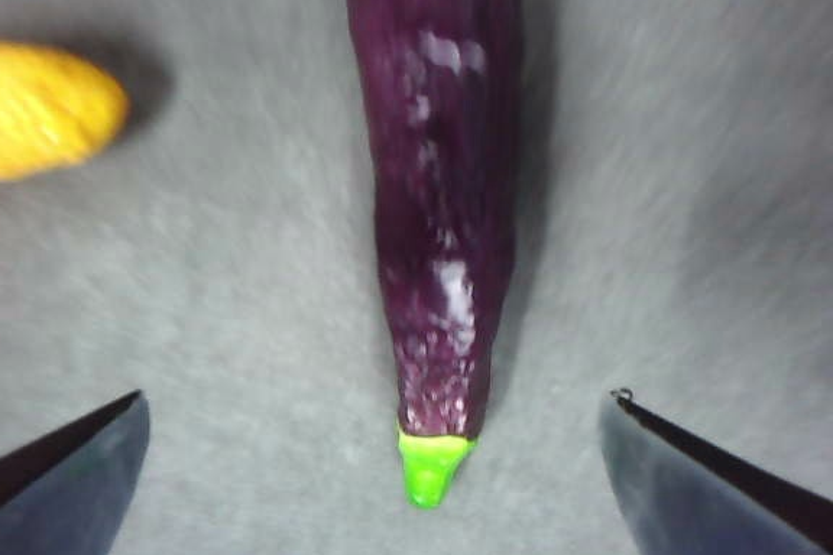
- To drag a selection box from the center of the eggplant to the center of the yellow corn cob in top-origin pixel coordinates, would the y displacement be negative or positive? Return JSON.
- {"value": "positive"}
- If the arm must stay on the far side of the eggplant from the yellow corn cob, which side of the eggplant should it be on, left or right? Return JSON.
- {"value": "right"}
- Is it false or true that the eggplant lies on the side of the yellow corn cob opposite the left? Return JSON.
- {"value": "true"}
